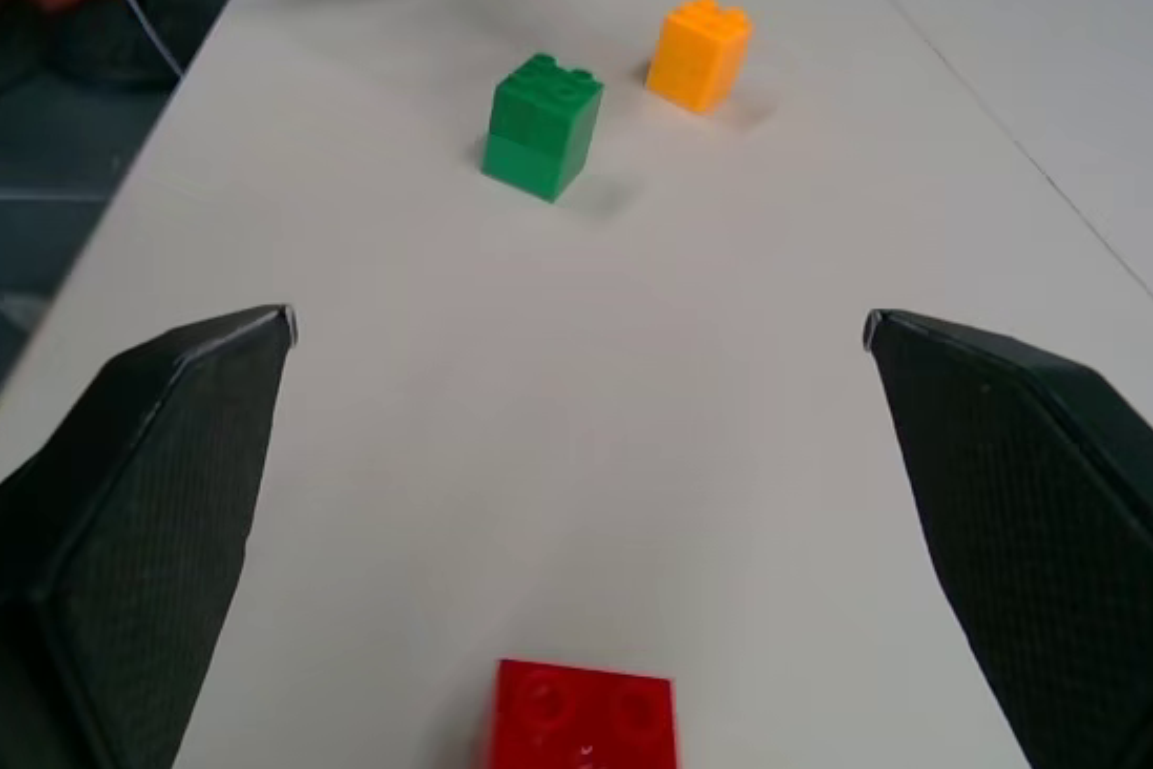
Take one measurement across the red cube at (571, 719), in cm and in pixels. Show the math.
Real size ≈ 3.0 cm
Opposite edges: (492, 719), (675, 719)
Apparent size = 675 - 492 = 183 px
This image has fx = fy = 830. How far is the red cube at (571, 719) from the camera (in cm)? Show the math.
Depth = focal length * real size / apparent size = 830 * 3.0 / 183 = 13.6 cm
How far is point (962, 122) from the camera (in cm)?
41.6
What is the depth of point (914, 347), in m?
0.091
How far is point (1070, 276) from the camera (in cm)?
32.4
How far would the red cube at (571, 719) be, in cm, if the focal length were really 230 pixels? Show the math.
Depth = focal length * real size / apparent size = 230 * 3.0 / 183 = 3.8 cm
